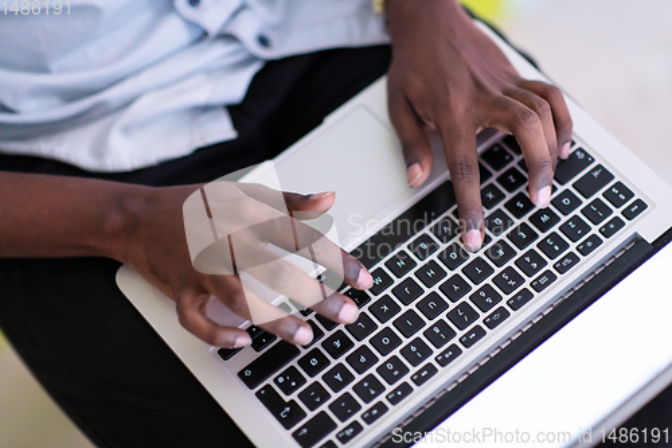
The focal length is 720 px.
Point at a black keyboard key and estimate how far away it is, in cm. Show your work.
Pixel: (402, 226)
Edge pixels: (359, 260), (452, 190)
Size in pixels = sqrt((452 - 359)**2 + (260 - 190)**2) = 116 px
True size ~ 7.4 cm
Distance from the camera = focal length * true size / size in pixels = 720 * 7.4 / 116 = 45.9 cm
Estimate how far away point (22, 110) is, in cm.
49.9
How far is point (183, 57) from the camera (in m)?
0.53
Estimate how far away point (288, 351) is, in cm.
43.3
